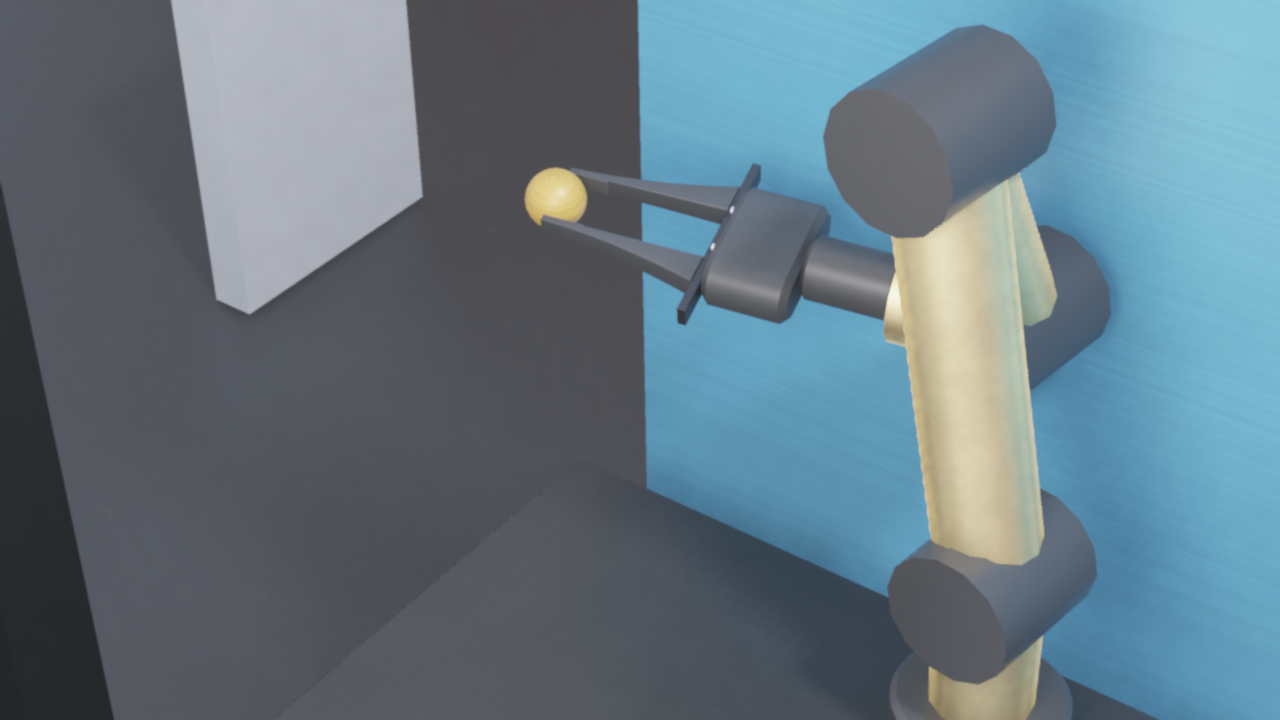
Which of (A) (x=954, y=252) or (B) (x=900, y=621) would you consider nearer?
(A) (x=954, y=252)

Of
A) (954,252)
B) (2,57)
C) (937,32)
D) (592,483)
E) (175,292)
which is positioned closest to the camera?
(954,252)

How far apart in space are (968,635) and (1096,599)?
26.9 cm

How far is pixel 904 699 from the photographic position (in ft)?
4.666

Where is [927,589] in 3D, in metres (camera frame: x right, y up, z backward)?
(0.167, -0.133, -1.341)

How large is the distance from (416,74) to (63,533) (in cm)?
173.8

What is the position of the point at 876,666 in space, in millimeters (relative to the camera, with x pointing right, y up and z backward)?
(154, -199, -1500)

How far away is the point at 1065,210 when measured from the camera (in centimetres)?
142.6

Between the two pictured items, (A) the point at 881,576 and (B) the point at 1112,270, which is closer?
(B) the point at 1112,270

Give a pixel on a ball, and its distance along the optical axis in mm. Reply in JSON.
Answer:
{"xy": [556, 195], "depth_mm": 1478}

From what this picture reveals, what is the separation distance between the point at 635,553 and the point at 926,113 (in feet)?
1.682

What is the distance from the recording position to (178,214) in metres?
3.542

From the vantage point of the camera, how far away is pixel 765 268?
142.5 cm

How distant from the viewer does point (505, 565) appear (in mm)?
1585

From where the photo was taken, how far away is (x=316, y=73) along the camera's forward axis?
3.256 meters

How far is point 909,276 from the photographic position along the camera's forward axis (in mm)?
1255

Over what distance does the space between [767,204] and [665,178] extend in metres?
0.176

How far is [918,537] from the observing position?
64.93 inches
